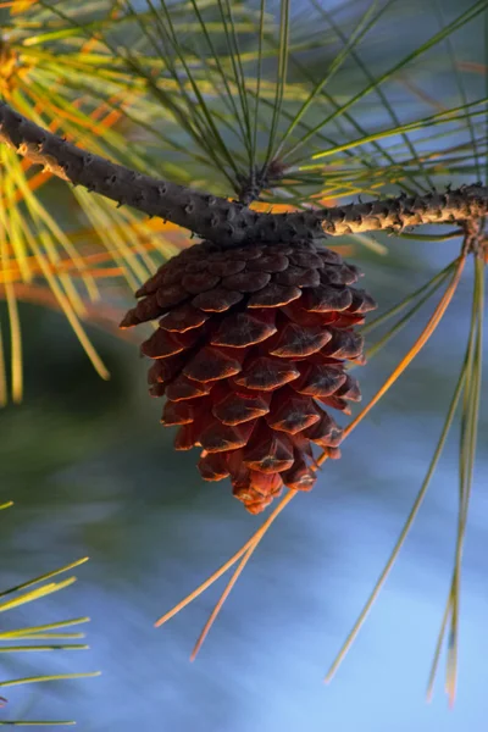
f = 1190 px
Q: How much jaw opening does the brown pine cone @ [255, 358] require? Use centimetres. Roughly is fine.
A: 7 cm
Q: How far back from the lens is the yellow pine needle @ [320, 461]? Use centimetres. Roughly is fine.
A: 34 cm
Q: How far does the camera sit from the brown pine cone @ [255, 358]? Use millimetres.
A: 297 mm
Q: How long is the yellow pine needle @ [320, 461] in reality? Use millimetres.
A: 143 mm
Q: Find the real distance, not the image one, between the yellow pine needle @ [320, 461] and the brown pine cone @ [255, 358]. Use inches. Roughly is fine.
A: 2 in
